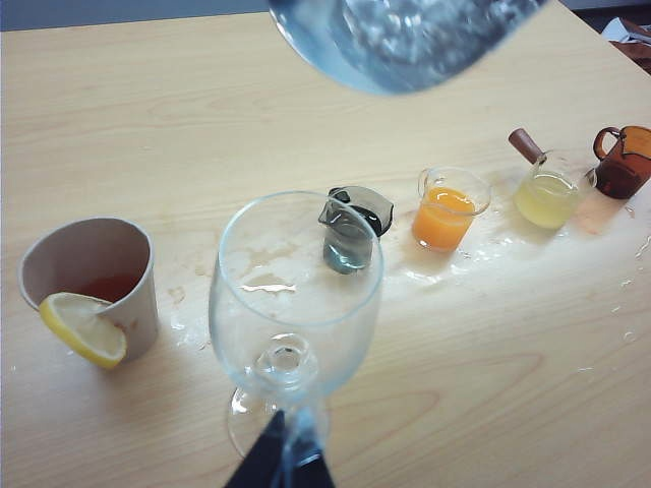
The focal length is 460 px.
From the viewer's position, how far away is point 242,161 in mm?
485

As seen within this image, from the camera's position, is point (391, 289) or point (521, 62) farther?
point (521, 62)

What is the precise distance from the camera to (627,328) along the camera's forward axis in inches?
16.50

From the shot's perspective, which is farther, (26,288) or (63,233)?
(63,233)

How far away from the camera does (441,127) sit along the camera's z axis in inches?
22.18

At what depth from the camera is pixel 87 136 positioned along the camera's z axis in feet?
1.565

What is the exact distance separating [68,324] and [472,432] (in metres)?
0.280

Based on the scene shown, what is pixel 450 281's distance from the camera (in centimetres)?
42.7

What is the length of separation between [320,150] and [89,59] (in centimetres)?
30.4

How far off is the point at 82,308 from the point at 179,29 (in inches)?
18.88

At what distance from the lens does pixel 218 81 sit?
0.560 meters

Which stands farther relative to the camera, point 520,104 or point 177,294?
point 520,104

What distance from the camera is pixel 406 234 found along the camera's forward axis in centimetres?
45.5

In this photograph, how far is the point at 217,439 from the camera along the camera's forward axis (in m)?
0.319

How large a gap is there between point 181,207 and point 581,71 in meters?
0.606

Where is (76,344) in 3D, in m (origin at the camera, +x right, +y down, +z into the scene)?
(-0.136, 0.052, 0.245)

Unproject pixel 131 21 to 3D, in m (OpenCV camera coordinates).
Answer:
(-0.267, -0.295, 0.612)

